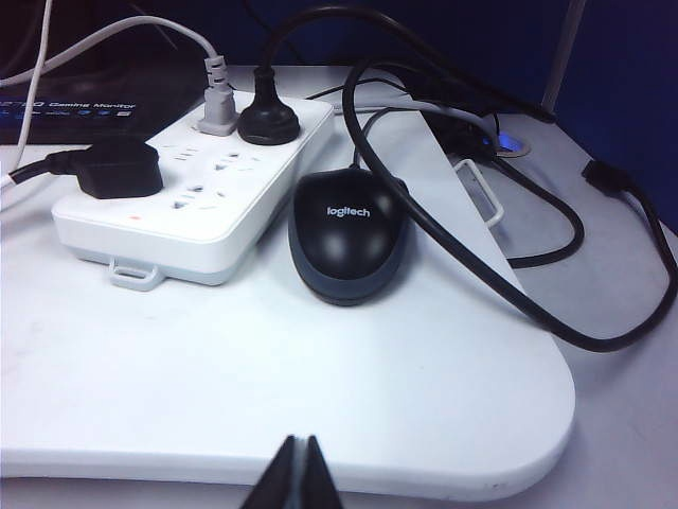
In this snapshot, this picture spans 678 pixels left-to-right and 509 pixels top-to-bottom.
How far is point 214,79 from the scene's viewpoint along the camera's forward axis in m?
0.286

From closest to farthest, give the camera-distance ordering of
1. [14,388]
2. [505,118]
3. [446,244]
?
[14,388] < [446,244] < [505,118]

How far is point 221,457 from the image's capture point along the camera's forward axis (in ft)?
0.521

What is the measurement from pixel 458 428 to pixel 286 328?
0.257 feet

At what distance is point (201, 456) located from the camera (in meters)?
0.159

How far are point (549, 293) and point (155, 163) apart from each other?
0.260 m

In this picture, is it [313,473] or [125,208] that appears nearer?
[313,473]

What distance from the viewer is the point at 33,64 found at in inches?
16.01

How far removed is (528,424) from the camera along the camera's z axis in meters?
0.174

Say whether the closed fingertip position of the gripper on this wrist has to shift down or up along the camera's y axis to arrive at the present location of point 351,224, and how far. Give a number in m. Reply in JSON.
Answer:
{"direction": "up", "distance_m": 0.050}

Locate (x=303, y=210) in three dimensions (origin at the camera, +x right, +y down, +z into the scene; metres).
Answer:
(-0.019, -0.020, 0.225)

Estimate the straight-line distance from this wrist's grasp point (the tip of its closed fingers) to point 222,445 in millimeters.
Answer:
77

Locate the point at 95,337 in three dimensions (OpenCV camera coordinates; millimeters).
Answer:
(-100, 34, 194)

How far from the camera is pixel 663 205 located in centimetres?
40.2

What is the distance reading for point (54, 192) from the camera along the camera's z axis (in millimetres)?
281

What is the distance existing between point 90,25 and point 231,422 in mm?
391

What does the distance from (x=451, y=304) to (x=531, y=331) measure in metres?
0.035

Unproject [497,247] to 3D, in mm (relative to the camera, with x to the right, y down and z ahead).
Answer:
(82, -3, 259)

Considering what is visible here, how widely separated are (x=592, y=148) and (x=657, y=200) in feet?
0.381

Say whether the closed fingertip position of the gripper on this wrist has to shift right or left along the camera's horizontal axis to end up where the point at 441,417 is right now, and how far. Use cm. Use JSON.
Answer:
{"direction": "right", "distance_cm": 4.4}

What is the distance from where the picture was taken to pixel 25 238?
0.805 feet

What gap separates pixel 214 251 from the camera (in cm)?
21.1

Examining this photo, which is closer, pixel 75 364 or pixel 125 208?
pixel 75 364

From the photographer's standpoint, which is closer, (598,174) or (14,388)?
(14,388)

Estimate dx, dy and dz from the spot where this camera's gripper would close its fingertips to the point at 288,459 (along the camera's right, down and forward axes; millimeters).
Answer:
(-1, 0, -9)

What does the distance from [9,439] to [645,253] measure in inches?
15.97

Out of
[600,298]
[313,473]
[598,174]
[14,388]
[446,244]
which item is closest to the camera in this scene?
[313,473]
